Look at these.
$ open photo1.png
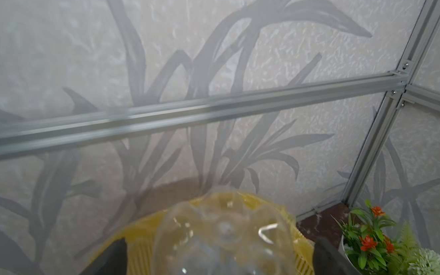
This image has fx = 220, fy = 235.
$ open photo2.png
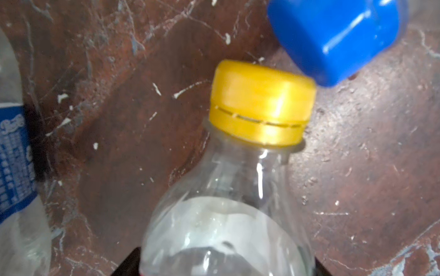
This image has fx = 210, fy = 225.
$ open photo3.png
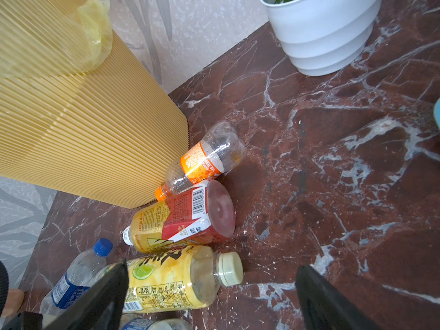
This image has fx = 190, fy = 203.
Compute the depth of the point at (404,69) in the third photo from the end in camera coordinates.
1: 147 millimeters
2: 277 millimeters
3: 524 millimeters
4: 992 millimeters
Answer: 3
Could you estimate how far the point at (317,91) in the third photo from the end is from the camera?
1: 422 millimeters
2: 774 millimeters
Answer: 1
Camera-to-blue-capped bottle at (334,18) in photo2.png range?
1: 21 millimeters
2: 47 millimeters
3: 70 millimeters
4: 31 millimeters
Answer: 2
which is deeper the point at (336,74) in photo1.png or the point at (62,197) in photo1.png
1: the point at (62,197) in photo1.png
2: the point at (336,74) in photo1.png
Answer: 2
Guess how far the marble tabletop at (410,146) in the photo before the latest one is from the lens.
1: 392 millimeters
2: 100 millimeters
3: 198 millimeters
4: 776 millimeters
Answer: 2
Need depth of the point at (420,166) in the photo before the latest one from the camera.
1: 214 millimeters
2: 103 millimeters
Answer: 2
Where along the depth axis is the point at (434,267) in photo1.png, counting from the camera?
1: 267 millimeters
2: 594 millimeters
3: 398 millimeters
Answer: 3
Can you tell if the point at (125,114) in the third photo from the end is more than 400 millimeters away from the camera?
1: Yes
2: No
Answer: 2
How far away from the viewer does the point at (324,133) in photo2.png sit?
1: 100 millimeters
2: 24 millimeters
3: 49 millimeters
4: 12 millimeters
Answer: 1
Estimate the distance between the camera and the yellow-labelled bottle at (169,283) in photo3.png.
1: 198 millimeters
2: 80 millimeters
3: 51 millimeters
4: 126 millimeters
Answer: 1
